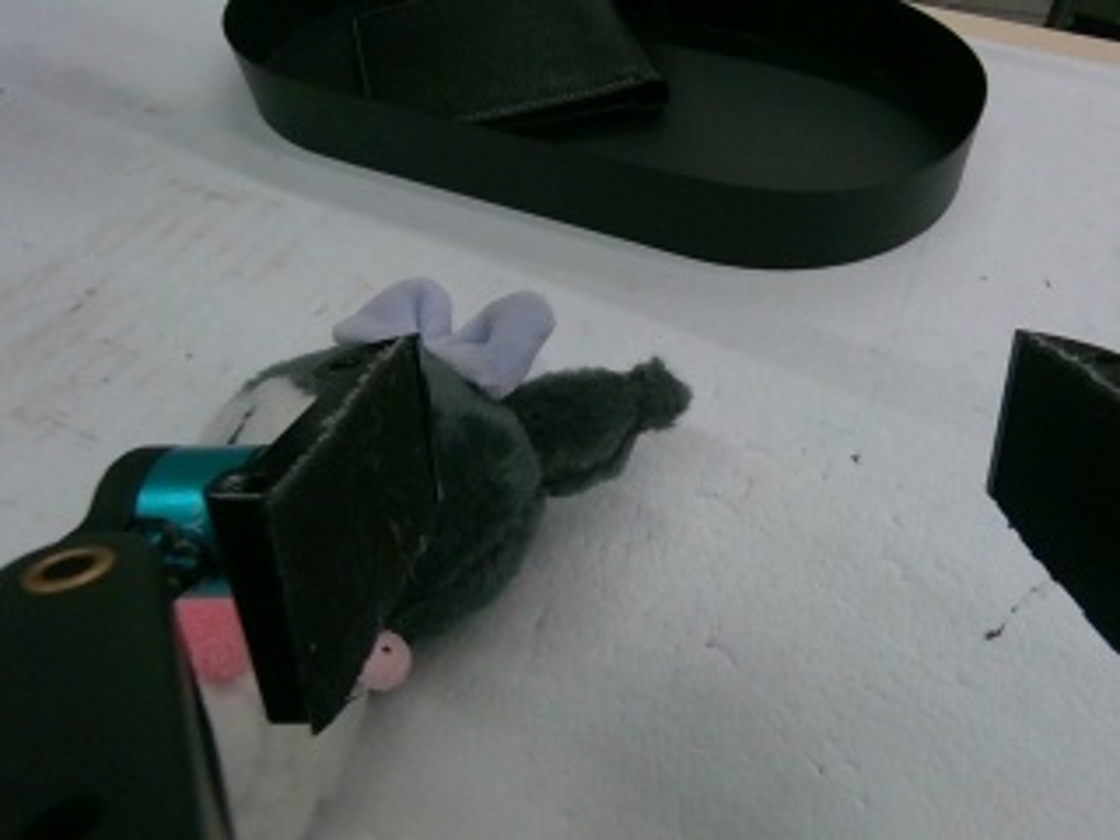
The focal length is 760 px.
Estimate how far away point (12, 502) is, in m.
0.187
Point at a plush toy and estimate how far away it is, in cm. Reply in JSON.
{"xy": [533, 439], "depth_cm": 15.5}
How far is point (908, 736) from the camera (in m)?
0.154
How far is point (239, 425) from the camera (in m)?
0.139
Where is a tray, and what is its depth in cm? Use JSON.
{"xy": [792, 169], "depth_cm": 28.1}
